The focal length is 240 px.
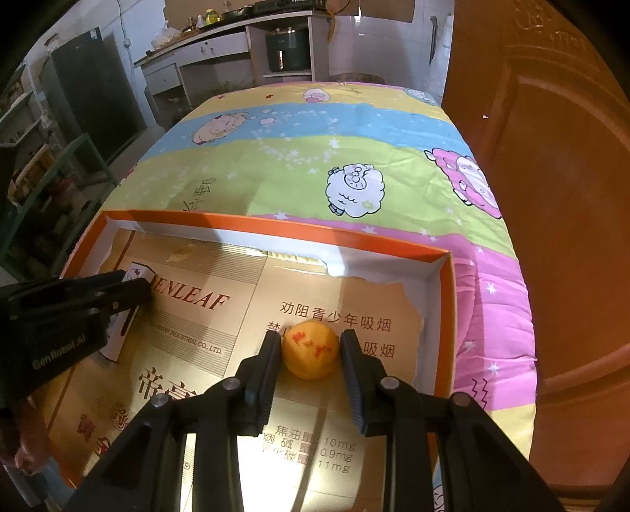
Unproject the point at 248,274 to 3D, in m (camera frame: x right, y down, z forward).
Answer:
(-0.042, 0.000, 0.155)

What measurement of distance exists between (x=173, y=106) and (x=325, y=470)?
2.00m

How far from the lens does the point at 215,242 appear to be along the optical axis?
16.9cm

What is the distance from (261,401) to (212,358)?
0.241 feet

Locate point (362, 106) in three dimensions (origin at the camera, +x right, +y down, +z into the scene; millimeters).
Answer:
(73, -248, 289)

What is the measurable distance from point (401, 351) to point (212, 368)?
0.355ft

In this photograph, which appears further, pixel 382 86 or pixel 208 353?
pixel 382 86

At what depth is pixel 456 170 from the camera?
205 mm

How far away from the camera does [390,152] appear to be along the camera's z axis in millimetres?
220

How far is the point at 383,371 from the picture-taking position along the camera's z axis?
0.274ft

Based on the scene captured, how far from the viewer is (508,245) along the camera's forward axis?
159 mm

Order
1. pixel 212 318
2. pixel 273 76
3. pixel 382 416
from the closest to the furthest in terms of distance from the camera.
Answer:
pixel 382 416, pixel 212 318, pixel 273 76

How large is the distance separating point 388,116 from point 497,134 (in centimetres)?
24.1

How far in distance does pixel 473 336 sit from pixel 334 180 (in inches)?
6.50

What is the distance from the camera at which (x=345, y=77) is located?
108.3 centimetres

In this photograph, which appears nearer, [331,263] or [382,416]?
[382,416]

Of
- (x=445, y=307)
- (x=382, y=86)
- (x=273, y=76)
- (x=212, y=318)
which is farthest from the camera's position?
(x=273, y=76)

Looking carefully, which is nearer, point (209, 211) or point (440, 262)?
point (440, 262)

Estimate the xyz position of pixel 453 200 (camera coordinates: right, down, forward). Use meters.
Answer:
(0.125, -0.066, 0.182)

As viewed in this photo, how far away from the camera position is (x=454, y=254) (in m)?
0.15

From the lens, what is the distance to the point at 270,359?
0.298 feet

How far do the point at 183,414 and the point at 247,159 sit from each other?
0.791 feet

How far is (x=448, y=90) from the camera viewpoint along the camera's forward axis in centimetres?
37.6
